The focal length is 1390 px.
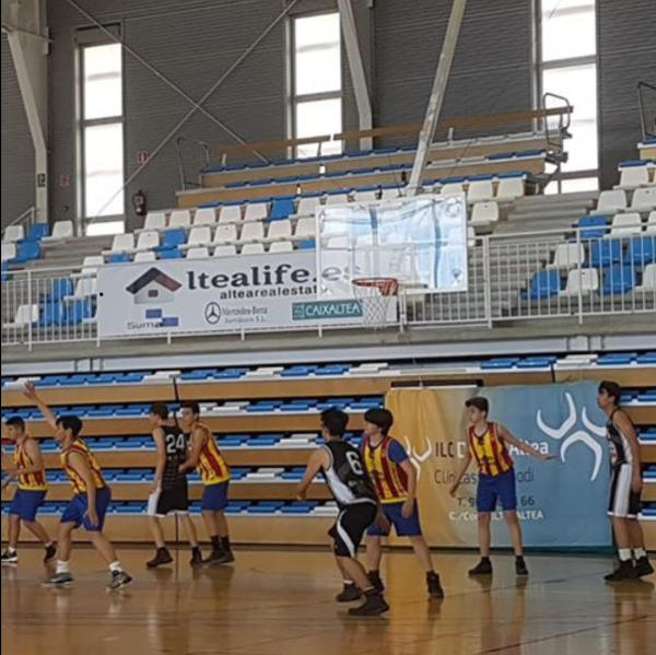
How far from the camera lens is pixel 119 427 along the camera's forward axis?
19250mm

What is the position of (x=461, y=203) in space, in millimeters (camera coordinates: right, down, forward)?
(1601, -1477, 16641)

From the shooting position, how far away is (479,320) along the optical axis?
16.8 meters

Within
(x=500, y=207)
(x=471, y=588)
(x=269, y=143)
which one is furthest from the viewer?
(x=269, y=143)

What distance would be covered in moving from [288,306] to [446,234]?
8.29 ft

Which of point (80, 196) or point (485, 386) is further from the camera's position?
point (80, 196)

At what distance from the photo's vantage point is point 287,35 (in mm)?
25266

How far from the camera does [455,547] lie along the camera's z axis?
16.5m

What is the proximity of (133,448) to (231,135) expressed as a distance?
28.9 ft

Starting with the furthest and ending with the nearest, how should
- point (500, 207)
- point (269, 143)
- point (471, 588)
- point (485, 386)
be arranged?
point (269, 143)
point (500, 207)
point (485, 386)
point (471, 588)

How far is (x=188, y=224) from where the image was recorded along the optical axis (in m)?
24.2

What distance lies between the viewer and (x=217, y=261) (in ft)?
61.1

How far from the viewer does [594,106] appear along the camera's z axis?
23.2 meters

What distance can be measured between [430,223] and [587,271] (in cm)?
201

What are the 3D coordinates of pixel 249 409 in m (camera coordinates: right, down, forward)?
(-1.04, 1.09, 18.48)

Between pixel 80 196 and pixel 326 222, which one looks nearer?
pixel 326 222

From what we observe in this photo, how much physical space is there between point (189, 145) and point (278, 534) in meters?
10.6

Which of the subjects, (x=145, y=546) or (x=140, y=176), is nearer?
(x=145, y=546)

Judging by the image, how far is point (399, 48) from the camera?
81.8 ft

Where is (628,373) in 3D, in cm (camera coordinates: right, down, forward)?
(341, 52, 1583)

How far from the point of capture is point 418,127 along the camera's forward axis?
24.3m

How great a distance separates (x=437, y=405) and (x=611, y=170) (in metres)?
7.61

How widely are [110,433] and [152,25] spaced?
30.3 feet
